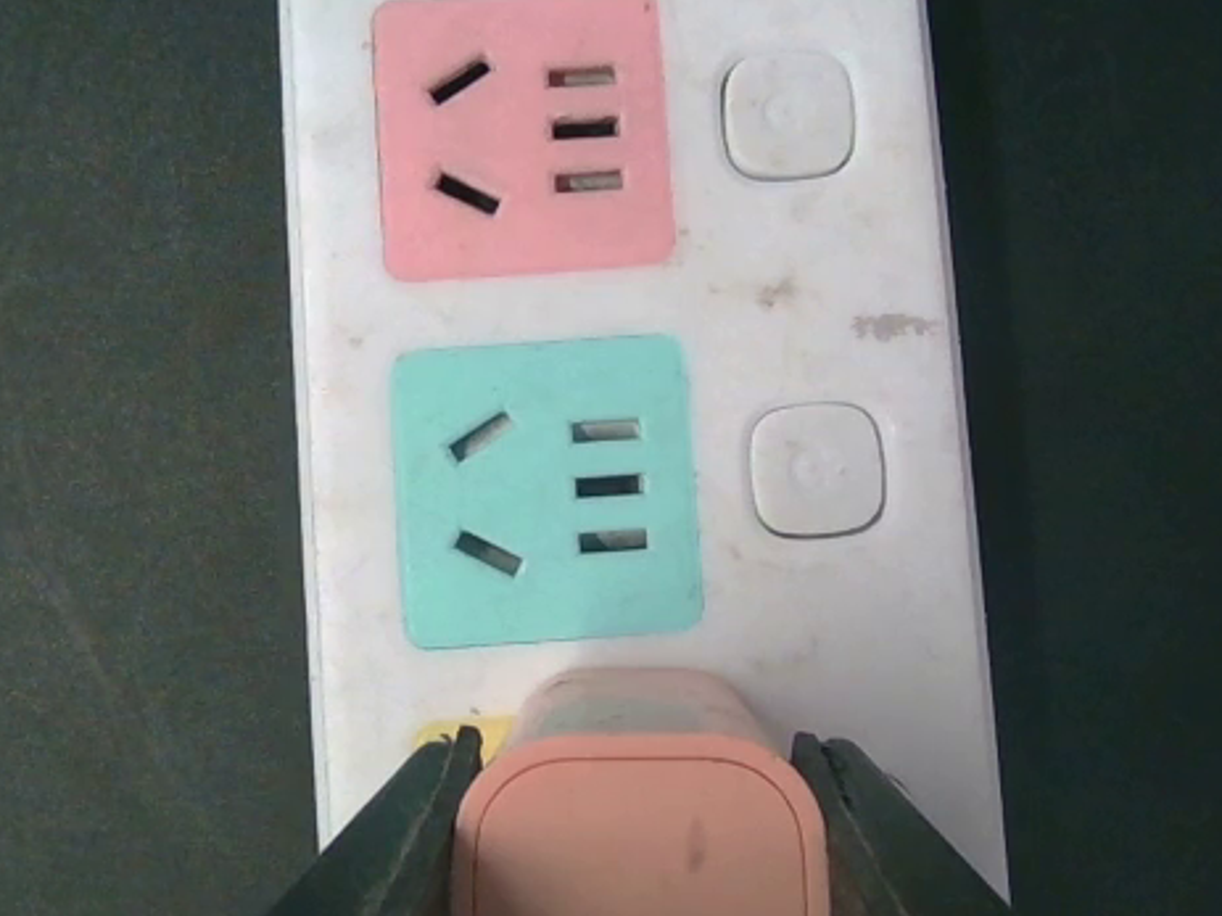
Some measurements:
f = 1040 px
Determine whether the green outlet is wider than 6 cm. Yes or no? no
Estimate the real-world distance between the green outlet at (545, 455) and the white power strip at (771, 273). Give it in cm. 3.4 cm
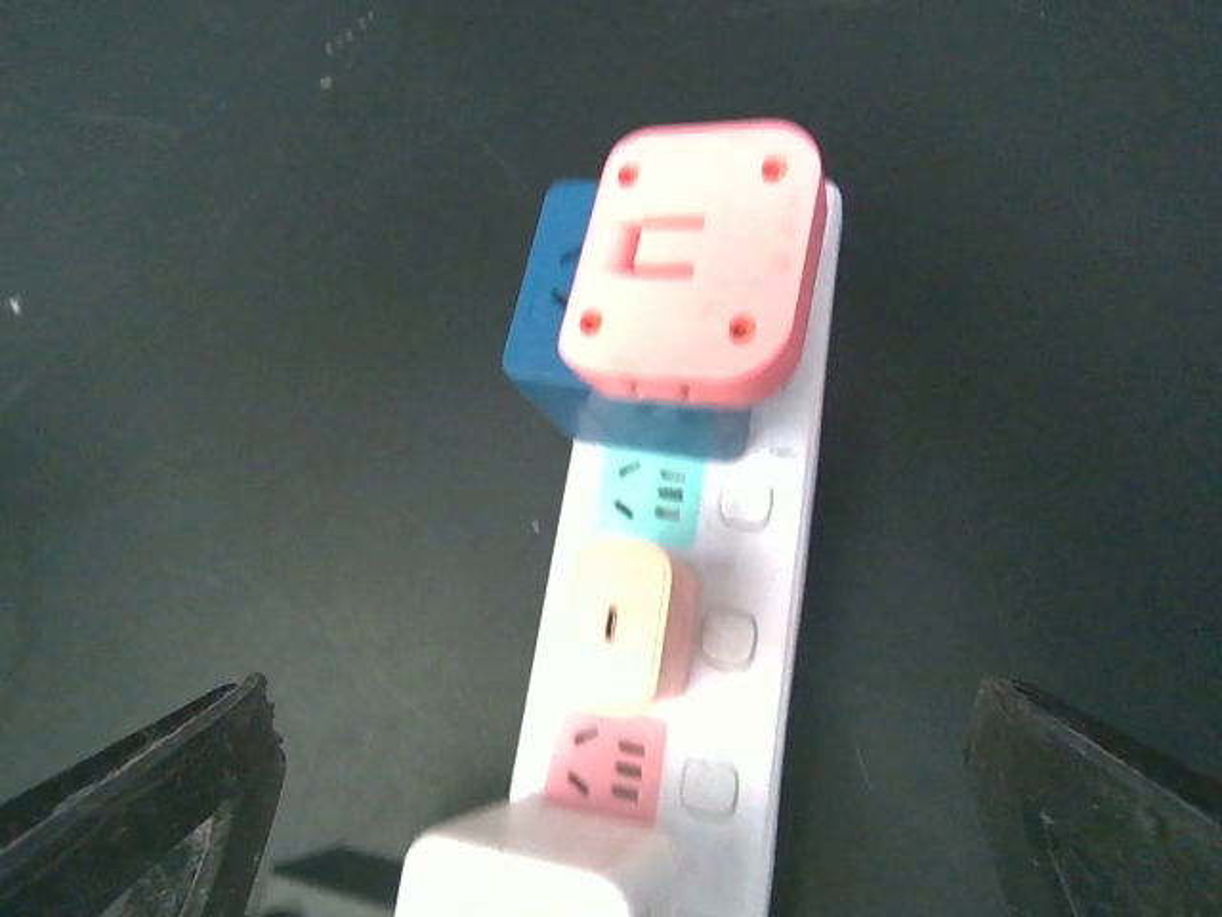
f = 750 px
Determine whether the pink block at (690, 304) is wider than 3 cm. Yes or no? yes
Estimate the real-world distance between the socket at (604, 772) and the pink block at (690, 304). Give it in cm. 14.0 cm
